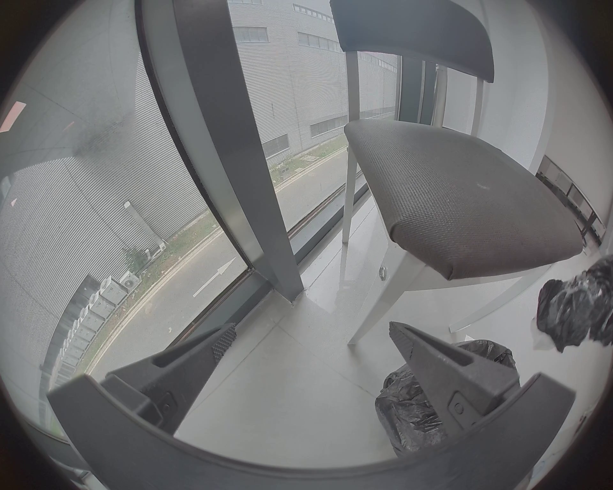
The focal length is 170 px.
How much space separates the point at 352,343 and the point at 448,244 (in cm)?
42.2

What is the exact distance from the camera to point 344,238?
62.4 cm

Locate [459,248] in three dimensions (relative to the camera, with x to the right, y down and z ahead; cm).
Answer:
(8.2, 0.2, 6.9)

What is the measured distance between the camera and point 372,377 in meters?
0.344

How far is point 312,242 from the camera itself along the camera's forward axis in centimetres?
60.9

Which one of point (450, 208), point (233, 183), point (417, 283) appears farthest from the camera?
point (233, 183)

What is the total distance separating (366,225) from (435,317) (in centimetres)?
44.5

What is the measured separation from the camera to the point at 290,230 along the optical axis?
2.039 ft

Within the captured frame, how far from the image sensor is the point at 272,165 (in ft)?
1.415

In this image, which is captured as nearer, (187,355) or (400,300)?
(187,355)

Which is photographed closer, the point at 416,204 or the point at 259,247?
the point at 416,204

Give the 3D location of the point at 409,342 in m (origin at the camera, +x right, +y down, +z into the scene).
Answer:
(0.054, 0.051, 0.071)

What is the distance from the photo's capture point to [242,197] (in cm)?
22.3

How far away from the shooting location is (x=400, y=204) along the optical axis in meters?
0.097

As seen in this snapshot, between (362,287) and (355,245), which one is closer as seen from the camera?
(362,287)

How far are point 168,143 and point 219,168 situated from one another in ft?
0.510

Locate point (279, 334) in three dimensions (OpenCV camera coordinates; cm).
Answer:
(-8.0, 26.1, 44.8)

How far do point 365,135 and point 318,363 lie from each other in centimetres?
51.0

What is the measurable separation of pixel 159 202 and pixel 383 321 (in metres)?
0.638

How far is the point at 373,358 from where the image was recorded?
0.376m

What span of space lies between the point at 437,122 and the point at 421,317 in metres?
2.851

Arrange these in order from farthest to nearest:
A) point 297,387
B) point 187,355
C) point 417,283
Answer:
1. point 297,387
2. point 417,283
3. point 187,355

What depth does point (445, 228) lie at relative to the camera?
78 mm
